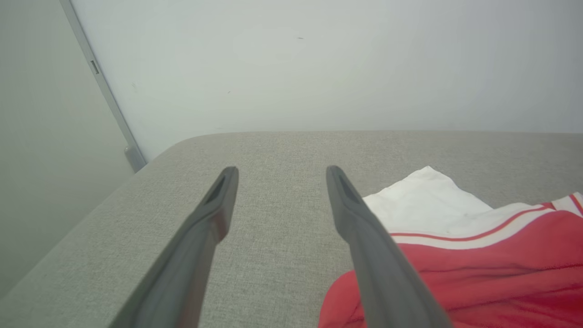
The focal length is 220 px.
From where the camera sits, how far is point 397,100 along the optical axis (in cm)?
55.4

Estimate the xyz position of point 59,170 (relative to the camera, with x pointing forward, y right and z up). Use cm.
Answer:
(57.5, -61.7, -3.3)

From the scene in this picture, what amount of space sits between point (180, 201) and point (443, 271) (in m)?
0.304

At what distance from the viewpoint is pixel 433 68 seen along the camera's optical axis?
49.9 cm

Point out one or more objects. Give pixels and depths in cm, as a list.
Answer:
- garment [478, 269]: 16.1 cm

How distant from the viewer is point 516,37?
1.424 feet

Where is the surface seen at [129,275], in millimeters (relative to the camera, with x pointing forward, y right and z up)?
(220, -162, -119)

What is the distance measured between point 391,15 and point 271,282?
1.790 feet

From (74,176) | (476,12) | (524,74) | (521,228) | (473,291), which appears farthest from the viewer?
(74,176)

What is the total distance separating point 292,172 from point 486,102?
53.1 centimetres

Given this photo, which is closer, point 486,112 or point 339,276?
point 339,276

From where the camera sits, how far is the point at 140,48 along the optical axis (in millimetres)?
608

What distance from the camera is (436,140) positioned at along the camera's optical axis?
36.9 cm

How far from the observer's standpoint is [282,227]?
0.800ft

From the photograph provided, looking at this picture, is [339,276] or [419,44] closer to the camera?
[339,276]

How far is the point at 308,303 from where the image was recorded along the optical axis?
18.1 centimetres

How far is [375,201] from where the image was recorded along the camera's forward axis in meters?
0.255

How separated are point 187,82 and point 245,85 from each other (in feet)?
0.583
